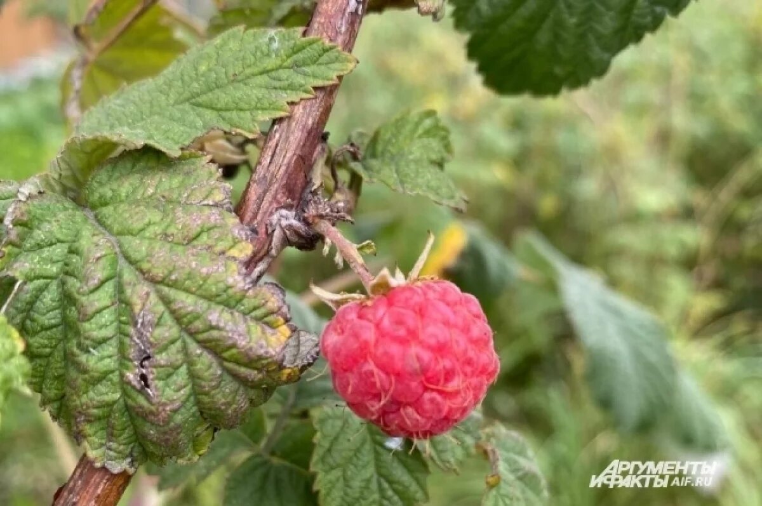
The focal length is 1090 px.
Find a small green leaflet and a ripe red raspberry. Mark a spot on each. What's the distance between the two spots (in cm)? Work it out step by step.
Small green leaflet: pixel (218, 90), depth ~ 13.2 cm
Ripe red raspberry: pixel (412, 357), depth ~ 12.7 cm
Difference across the image ~ 4.0 cm
Depth difference = 13.2 - 12.7 = 0.5 cm
Total distance = sqrt(difference across the image**2 + depth difference**2) = sqrt(4.0**2 + 0.5**2) = 4.0 cm
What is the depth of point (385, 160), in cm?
15.0
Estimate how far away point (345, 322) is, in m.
0.129
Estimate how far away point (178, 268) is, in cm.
12.1
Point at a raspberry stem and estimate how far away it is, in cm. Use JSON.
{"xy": [346, 251], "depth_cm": 12.7}
